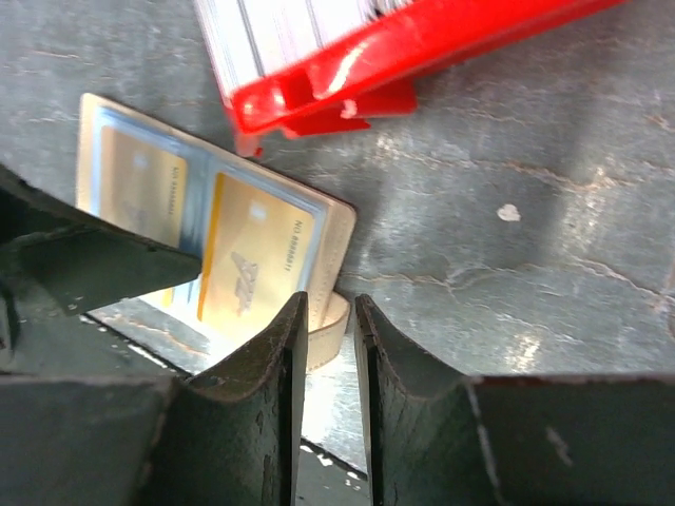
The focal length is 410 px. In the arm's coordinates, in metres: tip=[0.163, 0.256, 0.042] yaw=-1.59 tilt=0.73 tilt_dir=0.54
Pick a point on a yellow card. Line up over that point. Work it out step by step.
Yellow card: at (258, 232)
Where the gripper would land: (364, 275)
Error right in the picture: about -0.050 m
Error up in the picture: about 0.015 m
Picture right, in the arm's axes = (cos(yaw), sin(yaw)) = (cos(-1.59), sin(-1.59)) = (-0.019, -1.000)
Picture up, in the arm's axes = (-sin(yaw), cos(yaw)) = (1.000, -0.019)
Move = error right * picture right + error up * picture up = -0.050 * (-0.019, -1.000) + 0.015 * (1.000, -0.019) = (0.016, 0.050) m
Target = tip + move = (0.163, 0.256) + (0.016, 0.050) = (0.179, 0.306) m
Distance to move = sqrt(0.016^2 + 0.050^2) = 0.052 m
Lined up already (within 0.02 m)? 0.052 >= 0.02, so no
